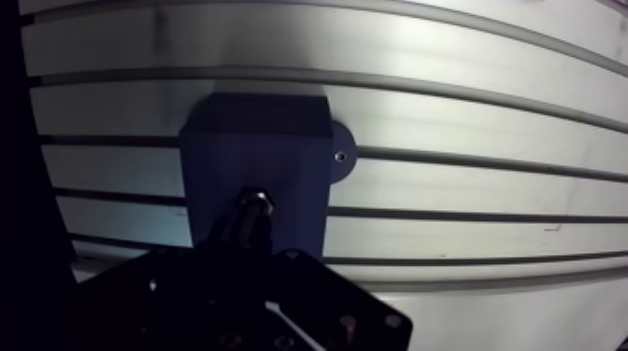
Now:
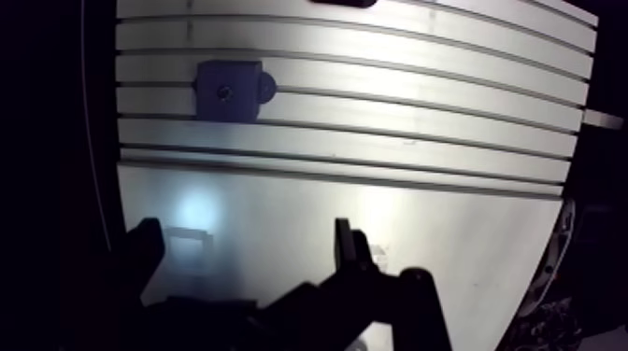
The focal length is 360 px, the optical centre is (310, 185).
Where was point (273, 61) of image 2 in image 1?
[346, 94]
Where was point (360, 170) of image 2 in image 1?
[476, 271]
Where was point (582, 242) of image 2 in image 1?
hidden
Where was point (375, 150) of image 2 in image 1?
[504, 244]
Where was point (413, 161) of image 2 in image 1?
[549, 251]
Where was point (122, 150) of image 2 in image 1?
[75, 244]
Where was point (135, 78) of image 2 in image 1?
[71, 132]
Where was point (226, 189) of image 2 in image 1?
hidden
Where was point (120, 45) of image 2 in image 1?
[32, 67]
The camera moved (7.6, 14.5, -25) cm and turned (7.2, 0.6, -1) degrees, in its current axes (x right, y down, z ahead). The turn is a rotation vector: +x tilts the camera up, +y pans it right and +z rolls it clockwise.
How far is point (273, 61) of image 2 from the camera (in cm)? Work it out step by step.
Same point in image 1: (346, 94)
Lens distortion: too large to triangulate
Depth ≈ 47.9 cm
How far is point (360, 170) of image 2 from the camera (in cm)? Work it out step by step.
Same point in image 1: (476, 271)
Lens distortion: too large to triangulate
Depth ≈ 54.6 cm
